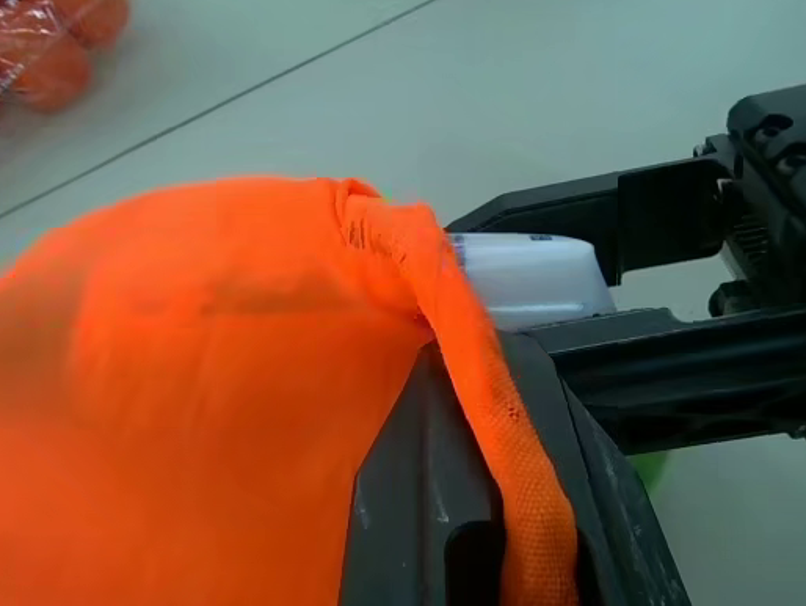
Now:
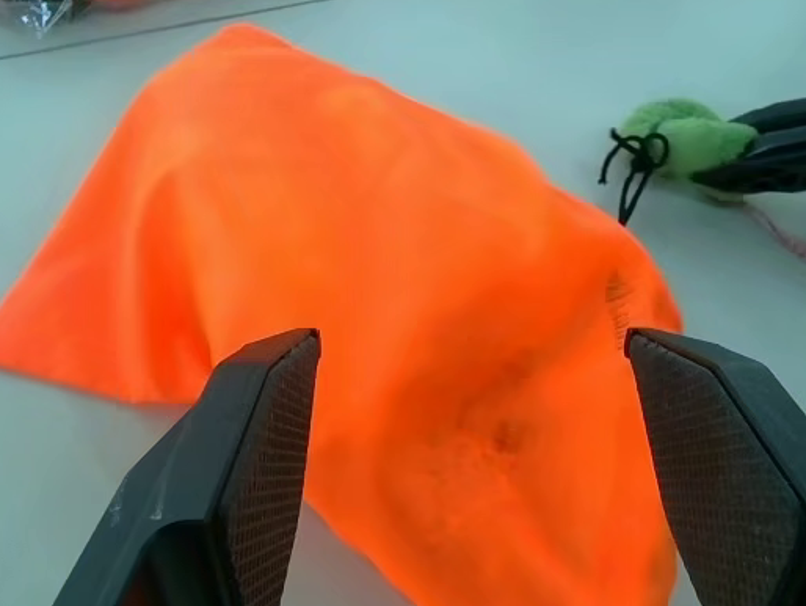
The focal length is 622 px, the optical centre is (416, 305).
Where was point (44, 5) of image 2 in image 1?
out of view
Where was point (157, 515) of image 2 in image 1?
on the gripper
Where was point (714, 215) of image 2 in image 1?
hidden
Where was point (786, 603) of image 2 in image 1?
on the gripper
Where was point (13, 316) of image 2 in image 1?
out of view
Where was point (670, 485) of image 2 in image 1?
on the gripper
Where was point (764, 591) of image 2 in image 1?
on the gripper
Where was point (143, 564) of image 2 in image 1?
on the gripper
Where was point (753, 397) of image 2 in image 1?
on the gripper
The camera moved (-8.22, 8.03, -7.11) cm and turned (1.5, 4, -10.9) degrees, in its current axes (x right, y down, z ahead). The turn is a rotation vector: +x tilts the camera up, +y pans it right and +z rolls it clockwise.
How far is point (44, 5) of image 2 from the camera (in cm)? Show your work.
Match in image 1: out of view, so can't triangulate
Estimated depth ≈ 23.2 cm
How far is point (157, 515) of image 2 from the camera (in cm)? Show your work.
Match in image 1: it moves with the camera, so can't triangulate
Estimated depth ≈ 6.0 cm
